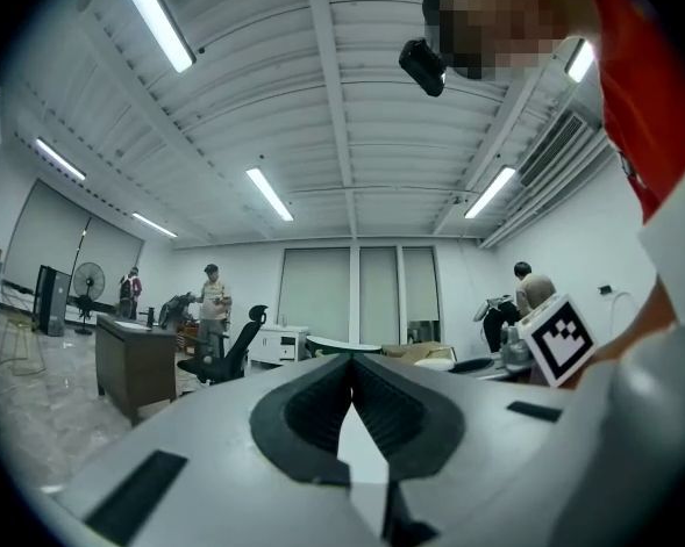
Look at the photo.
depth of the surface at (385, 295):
352cm
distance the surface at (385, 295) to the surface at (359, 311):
62cm
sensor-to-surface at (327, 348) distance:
267cm
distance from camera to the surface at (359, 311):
347cm
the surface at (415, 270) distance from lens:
355cm
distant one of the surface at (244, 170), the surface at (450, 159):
the surface at (244, 170)
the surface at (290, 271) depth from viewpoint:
386cm
